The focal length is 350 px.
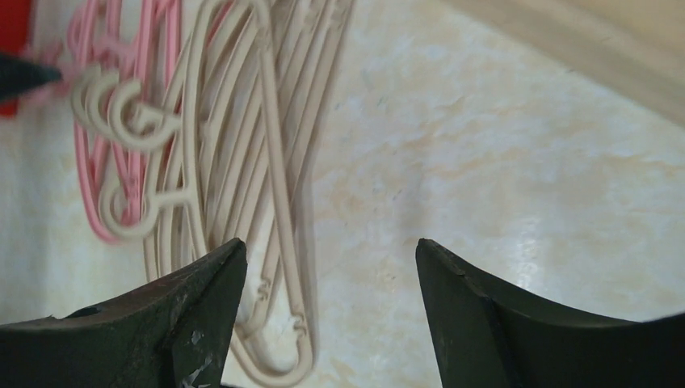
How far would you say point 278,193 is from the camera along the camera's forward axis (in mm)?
367

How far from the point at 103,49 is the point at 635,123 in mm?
572

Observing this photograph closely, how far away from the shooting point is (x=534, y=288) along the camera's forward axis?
299 millimetres

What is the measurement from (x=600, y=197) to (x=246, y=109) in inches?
13.56

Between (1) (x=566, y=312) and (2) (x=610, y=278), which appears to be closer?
(1) (x=566, y=312)

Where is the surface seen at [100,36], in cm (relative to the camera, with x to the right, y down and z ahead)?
(-31.0, -20.4, 44.1)

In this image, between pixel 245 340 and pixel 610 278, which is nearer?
pixel 610 278

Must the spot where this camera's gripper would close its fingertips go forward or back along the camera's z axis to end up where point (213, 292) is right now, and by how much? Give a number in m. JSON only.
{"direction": "back", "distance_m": 0.041}

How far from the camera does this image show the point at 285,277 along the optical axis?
363 mm

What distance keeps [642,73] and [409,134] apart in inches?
6.95

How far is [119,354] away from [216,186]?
347 millimetres

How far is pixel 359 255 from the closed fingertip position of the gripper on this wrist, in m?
0.200

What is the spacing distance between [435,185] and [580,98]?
14.0 centimetres

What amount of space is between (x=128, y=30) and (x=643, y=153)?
22.34 inches

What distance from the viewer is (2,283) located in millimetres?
494

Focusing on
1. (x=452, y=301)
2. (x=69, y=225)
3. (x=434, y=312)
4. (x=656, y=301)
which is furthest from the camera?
(x=69, y=225)

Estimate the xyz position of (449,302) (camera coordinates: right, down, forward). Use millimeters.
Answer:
(33, 33, 107)

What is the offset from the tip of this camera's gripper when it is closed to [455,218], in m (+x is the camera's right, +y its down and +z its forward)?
(0.107, 0.000, 0.170)

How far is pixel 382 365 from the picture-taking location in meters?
0.335

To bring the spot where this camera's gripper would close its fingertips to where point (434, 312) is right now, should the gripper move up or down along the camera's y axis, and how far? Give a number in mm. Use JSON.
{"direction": "down", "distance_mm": 21}

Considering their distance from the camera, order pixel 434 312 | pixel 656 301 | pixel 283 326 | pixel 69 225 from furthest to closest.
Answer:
pixel 69 225, pixel 283 326, pixel 656 301, pixel 434 312

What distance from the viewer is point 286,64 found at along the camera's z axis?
372 millimetres

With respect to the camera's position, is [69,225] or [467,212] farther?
[69,225]

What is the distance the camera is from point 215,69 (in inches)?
14.93

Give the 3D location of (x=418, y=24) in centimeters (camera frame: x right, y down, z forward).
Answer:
(7.2, -16.5, 33.3)

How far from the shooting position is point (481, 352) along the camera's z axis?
0.273 feet

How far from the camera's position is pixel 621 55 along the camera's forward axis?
0.807ft
